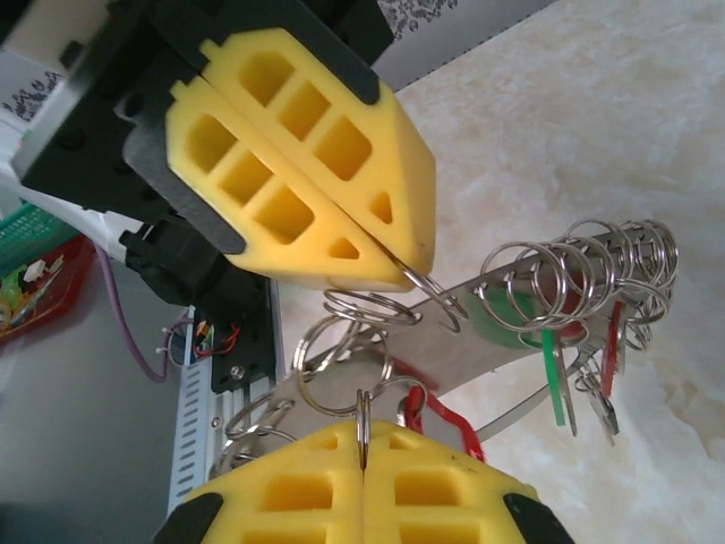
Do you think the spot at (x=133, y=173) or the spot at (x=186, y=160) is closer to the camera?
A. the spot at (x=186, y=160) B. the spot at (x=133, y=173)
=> A.
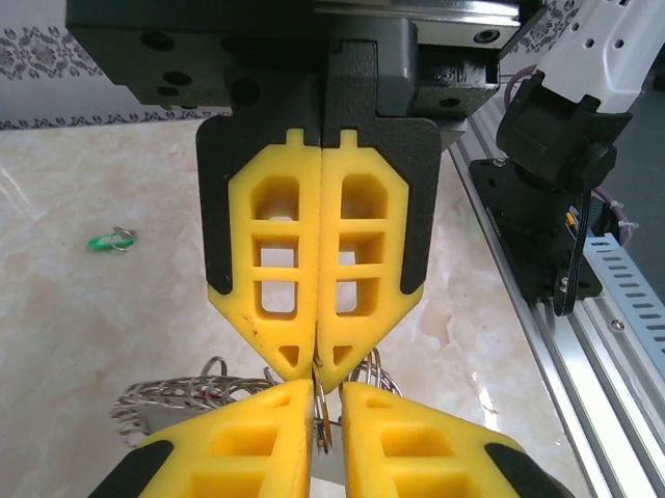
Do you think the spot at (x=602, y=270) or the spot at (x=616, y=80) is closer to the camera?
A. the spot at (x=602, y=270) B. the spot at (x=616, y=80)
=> B.
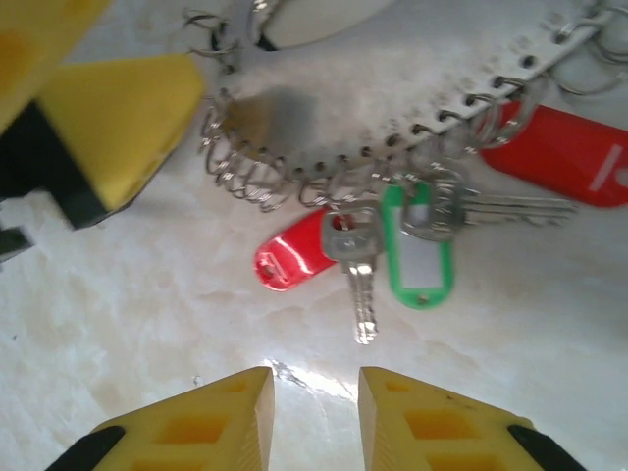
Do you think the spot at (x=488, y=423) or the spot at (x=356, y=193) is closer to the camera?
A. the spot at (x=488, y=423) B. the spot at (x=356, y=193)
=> A.
